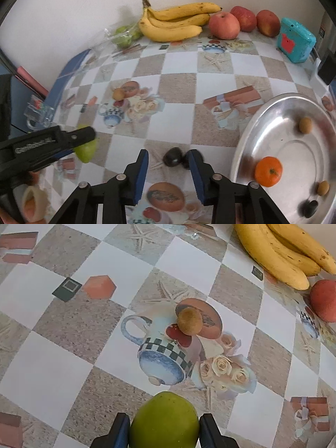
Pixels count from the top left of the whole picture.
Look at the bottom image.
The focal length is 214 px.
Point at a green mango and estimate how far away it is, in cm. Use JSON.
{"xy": [163, 436], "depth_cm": 10.2}
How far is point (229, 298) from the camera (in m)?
0.23
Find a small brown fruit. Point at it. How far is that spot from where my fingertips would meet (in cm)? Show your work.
Where the fingertips would meet: pixel (161, 417), depth: about 13.1 cm
Small brown fruit: pixel (189, 321), depth: about 18.4 cm
Forward = object depth - fingertip depth = 18.4 - 13.1 = 5.3 cm
Right of the fingertips: about 2.5 cm
Down from the fingertips: about -7.0 cm
Total distance = sqrt(forward^2 + right^2 + down^2) = sqrt(5.3^2 + 2.5^2 + (-7.0)^2) = 9.1 cm
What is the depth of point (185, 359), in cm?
19.5
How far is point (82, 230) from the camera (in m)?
0.20
